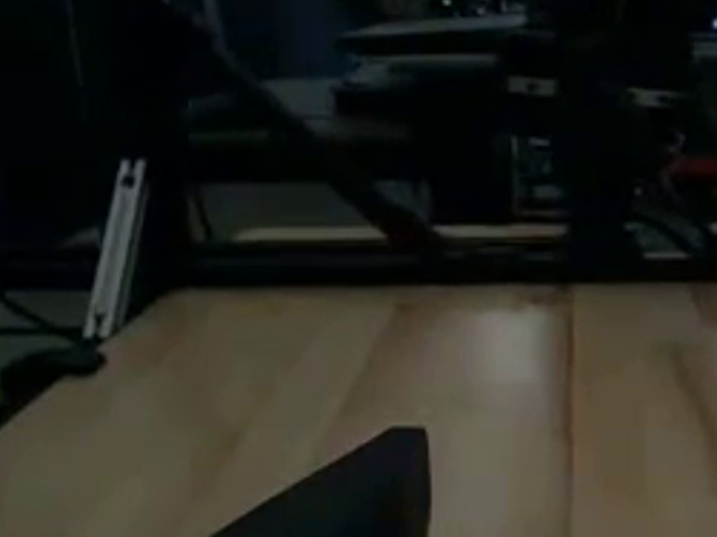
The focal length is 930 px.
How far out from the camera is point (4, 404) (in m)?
0.617

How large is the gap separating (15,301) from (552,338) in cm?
45.0

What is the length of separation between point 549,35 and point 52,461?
0.371m

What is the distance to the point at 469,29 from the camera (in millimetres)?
1126

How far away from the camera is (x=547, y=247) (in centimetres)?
78.8

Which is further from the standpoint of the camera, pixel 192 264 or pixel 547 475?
pixel 192 264

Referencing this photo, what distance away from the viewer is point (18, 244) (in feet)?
3.063

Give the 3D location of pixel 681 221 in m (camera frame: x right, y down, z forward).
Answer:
(0.268, -0.040, 0.749)

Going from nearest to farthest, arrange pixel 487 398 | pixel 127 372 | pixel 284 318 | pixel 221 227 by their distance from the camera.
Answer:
1. pixel 487 398
2. pixel 127 372
3. pixel 284 318
4. pixel 221 227

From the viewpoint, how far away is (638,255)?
0.739 meters

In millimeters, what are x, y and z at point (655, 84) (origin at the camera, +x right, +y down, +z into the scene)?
(183, -115, 559)

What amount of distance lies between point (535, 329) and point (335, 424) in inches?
7.13

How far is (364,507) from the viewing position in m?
0.084

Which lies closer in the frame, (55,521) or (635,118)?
(55,521)

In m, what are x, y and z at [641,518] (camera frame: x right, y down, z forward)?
(0.131, 0.117, 0.417)

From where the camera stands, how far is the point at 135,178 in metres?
0.785

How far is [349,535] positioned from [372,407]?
49.1 centimetres

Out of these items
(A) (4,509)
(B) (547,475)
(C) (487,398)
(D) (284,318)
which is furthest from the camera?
(D) (284,318)

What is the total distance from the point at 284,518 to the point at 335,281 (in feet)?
2.343

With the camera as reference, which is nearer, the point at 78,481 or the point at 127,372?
the point at 78,481

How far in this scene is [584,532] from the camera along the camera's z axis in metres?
0.413

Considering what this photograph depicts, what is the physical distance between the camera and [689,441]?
0.479m

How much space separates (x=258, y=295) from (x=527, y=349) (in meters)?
0.252
